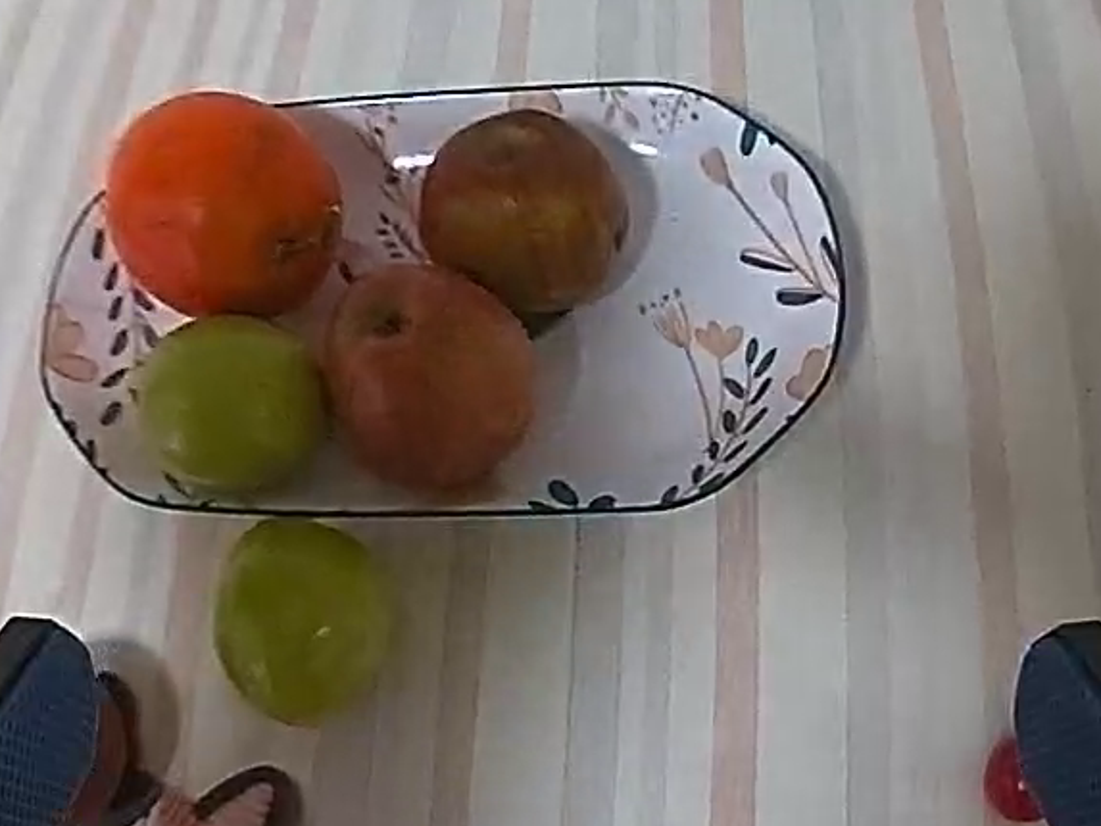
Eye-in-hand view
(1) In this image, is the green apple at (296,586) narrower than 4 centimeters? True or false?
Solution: false
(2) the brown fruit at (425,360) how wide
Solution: about 6.0 centimeters
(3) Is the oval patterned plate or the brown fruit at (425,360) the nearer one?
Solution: the brown fruit
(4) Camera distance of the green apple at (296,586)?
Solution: about 32.7 centimeters
